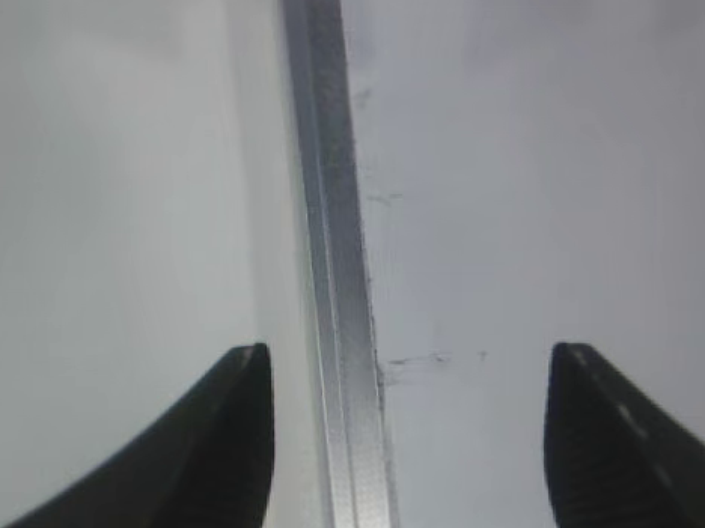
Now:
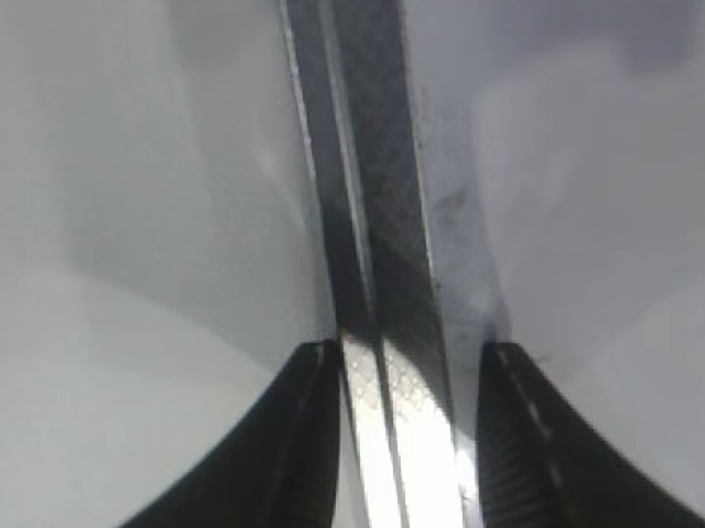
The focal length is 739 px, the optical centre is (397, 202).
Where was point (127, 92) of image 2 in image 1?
[200, 48]
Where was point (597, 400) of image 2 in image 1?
[454, 251]
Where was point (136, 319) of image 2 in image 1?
[188, 176]
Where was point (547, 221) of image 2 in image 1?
[422, 137]
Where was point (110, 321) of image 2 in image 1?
[174, 175]
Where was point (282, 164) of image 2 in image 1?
[277, 94]
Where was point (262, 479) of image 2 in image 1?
on the gripper
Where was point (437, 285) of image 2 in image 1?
[359, 167]
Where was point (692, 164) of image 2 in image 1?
[503, 112]
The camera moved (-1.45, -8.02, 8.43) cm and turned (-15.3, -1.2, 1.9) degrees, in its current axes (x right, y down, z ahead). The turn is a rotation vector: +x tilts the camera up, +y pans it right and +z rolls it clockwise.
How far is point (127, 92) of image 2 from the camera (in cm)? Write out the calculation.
Match in image 1: (200, 48)
Lens distortion: small
Without the rotation = (200, 48) rotated by (15.3, 1.2, -1.9) degrees = (189, -167)
Parallax in y = -167 − 92 = -259 px
Pixels from centre = -167 − 202 = -369 px
Depth = (focal length × move down − pixels from centre × move ahead) / parallax = (739 × (-8.02) − (-369) × 8.43) / (-259) = (-5926.78 − (-3110.67)) / (-259) = -2816.11 / (-259) = 10.9 cm
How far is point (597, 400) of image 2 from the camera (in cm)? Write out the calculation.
Match in image 1: (454, 251)
Lens distortion: small
Without the rotation = (454, 251) rotated by (15.3, 1.2, -1.9) degrees = (469, 49)
Parallax in y = 49 − 400 = -351 px
Pixels from centre = 49 − 202 = -153 px
Depth = (focal length × move down − pixels from centre × move ahead) / parallax = (739 × (-8.02) − (-153) × 8.43) / (-351) = (-5926.78 − (-1289.79)) / (-351) = -4636.99 / (-351) = 13.2 cm
